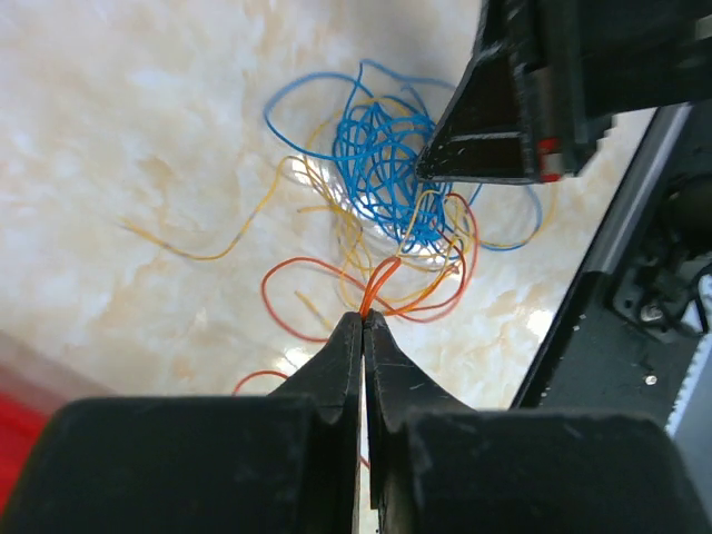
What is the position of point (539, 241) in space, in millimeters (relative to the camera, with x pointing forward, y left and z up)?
(316, -129, 19)

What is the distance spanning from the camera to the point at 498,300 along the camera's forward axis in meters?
0.31

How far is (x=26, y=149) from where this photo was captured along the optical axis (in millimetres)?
225

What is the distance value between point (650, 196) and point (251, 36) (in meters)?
0.31

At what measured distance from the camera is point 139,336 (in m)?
0.24

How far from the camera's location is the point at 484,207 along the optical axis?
303mm

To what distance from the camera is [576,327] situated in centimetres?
32.3

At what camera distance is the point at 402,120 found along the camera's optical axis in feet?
0.93

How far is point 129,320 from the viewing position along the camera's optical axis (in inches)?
9.43

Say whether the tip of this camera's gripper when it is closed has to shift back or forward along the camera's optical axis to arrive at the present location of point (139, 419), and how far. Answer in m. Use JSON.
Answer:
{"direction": "back", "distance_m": 0.116}

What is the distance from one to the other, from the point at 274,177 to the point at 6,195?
13.8 cm

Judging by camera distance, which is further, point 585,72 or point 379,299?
point 379,299

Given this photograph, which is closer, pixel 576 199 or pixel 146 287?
pixel 146 287

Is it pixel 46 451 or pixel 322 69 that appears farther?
pixel 322 69

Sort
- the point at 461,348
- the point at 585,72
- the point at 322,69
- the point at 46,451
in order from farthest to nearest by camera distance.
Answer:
the point at 461,348 > the point at 322,69 > the point at 585,72 > the point at 46,451

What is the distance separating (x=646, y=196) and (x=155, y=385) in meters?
0.37

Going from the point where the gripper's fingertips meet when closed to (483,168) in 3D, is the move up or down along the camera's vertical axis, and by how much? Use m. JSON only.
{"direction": "up", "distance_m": 0.072}

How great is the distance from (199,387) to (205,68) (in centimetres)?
18.5

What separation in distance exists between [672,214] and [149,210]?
368 millimetres

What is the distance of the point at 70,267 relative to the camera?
0.758ft

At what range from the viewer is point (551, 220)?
318mm

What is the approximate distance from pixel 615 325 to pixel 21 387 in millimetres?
388

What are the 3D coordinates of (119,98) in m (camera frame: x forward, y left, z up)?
(0.237, 0.133, 0.093)

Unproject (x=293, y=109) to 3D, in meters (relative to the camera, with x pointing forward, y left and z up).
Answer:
(0.264, 0.042, 0.096)

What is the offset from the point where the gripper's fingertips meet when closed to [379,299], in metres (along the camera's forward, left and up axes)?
(0.131, -0.011, -0.001)

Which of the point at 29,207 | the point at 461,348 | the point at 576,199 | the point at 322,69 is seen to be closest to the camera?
the point at 29,207

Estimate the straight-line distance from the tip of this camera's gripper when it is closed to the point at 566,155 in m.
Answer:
0.12
